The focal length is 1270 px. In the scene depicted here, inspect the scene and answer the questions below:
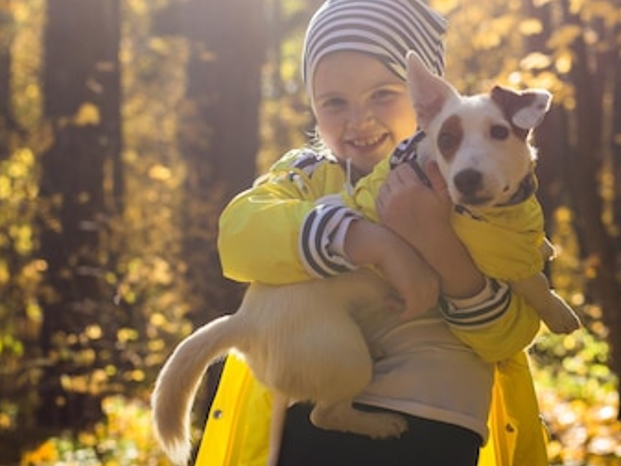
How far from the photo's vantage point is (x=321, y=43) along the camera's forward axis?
2853 mm

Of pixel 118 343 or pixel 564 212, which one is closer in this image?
pixel 118 343

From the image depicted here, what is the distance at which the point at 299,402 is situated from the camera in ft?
8.56

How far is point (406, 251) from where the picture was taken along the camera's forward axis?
8.34 ft

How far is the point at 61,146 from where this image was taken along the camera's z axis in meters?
9.46

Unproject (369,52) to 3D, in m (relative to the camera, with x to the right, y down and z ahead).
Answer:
(0.13, -0.40, 2.80)

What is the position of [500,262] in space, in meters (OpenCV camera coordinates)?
(0.38, 0.06, 2.56)

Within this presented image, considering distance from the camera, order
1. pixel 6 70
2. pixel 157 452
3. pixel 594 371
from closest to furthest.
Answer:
pixel 157 452, pixel 594 371, pixel 6 70

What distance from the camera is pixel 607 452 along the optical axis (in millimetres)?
10648

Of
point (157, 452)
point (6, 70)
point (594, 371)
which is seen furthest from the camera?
point (6, 70)

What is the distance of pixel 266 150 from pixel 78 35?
27.4 metres

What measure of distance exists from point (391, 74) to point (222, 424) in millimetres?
874

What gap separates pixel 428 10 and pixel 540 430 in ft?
3.27

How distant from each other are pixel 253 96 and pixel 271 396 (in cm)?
712

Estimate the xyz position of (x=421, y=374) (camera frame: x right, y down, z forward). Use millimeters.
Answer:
(223, 287, 2574)

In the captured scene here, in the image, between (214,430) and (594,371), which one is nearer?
(214,430)

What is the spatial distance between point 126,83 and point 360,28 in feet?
93.0

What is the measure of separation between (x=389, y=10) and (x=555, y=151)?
1731 centimetres

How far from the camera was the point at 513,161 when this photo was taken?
2.51 m

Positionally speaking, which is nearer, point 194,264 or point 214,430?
point 214,430

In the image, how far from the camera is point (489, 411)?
8.98 ft

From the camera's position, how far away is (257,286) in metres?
2.78

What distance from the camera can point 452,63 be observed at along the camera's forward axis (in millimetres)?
17195
